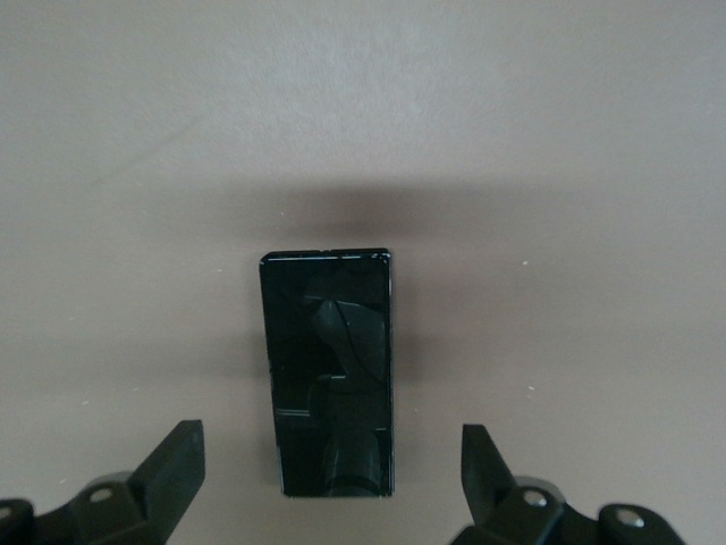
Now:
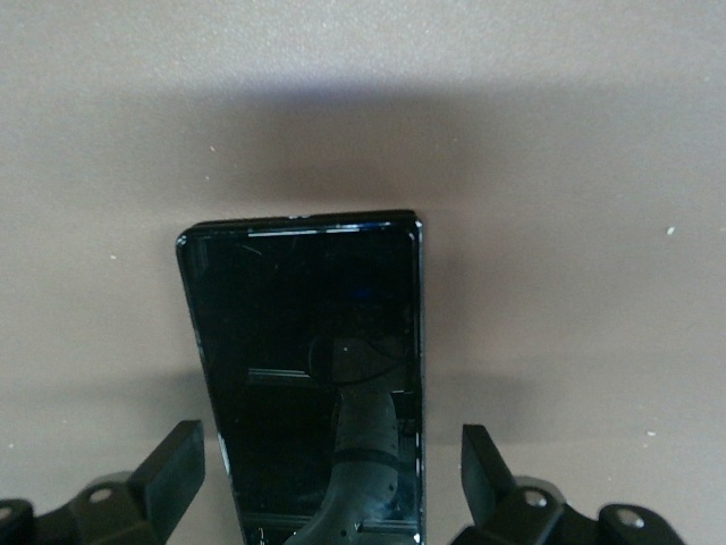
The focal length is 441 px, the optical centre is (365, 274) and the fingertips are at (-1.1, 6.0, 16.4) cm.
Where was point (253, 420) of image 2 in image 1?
[293, 367]
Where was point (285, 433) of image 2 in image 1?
[311, 376]
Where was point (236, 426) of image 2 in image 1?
[282, 371]
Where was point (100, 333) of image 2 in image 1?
[203, 314]
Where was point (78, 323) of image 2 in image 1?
[191, 308]
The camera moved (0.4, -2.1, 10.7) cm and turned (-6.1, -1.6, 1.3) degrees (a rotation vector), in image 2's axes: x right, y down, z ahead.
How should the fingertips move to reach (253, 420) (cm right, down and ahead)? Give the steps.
Match in image 1: (293, 367)
Lens distortion: small
With the camera's turn undone = (293, 367) rotated by (6.1, 1.6, -1.3) degrees = (308, 320)
Disparity in y = 320 - 420 = -100 px
Pixels from centre = 320 - 274 = 46 px
Depth = (focal length · move down - pixels from centre · move ahead) / disparity = (441 · (-2.1) - 46 · 10.7) / (-100) = (-926.1 - 492.2) / (-100) = -1418.3 / (-100) = 14.2 cm
Right of the camera = (x - centre x) · depth / focal length = (253 - 365) · 14.2 / 441 = -3.6 cm
Down from the camera = (y - centre y) · depth / focal length = (420 - 274) · 14.2 / 441 = 4.7 cm
Offset = (right, down, depth) - fingertips = (-3.6, 4.7, 14.2) - (-1.1, 6.0, 16.4) = (-2.5, -1.3, -2.2) cm
Is that point where the fingertips would close? maybe
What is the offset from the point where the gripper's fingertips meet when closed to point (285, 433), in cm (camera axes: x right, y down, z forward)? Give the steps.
Match in image 1: (311, 376)
Lens distortion: small
With the camera's turn undone = (311, 376) rotated by (6.1, 1.6, -1.3) degrees = (326, 328)
Disparity in y = 328 - 433 = -105 px
Pixels from centre = 328 - 274 = 54 px
Depth = (focal length · move down - pixels from centre · move ahead) / disparity = (441 · (-2.1) - 54 · 10.7) / (-105) = (-926.1 - 577.8) / (-105) = -1503.9 / (-105) = 14.3 cm
Right of the camera = (x - centre x) · depth / focal length = (285 - 365) · 14.3 / 441 = -2.6 cm
Down from the camera = (y - centre y) · depth / focal length = (433 - 274) · 14.3 / 441 = 5.2 cm
Offset = (right, down, depth) - fingertips = (-2.6, 5.2, 14.3) - (-1.1, 6.0, 16.4) = (-1.5, -0.8, -2.1) cm
Is that point where the fingertips would close? maybe
